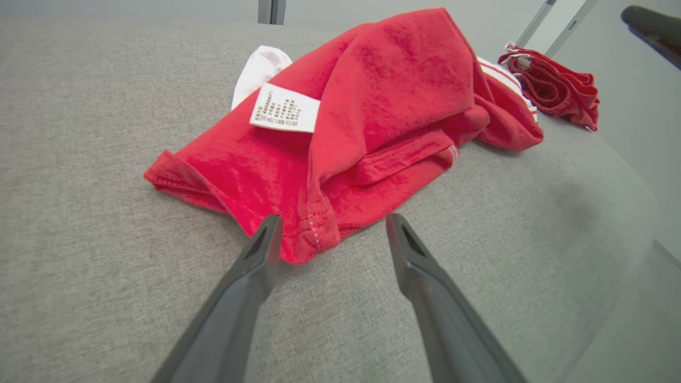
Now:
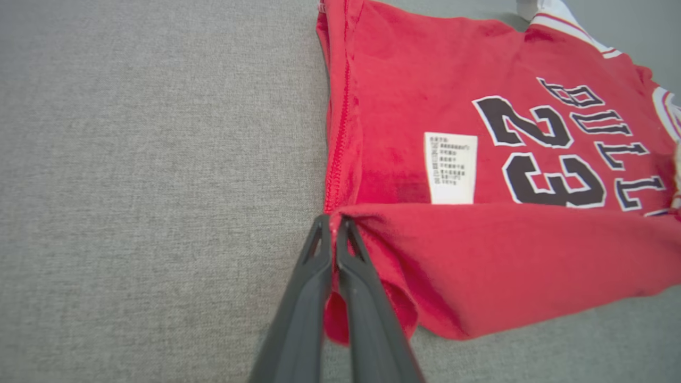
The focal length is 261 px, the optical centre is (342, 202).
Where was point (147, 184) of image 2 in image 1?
out of view
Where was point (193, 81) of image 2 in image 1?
out of view
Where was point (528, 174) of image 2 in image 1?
moved
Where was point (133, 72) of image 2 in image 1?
out of view
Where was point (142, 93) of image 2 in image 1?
out of view
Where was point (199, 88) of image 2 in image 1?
out of view
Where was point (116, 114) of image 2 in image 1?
out of view
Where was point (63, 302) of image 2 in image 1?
out of view
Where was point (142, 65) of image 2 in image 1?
out of view
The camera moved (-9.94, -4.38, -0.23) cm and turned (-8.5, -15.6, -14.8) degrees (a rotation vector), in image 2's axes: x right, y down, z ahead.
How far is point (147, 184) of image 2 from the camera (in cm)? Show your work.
Same point in image 1: out of view, so can't triangulate
Depth ≈ 13.0 cm
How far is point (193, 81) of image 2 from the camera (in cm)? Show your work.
Same point in image 1: out of view, so can't triangulate
Depth ≈ 16.4 cm
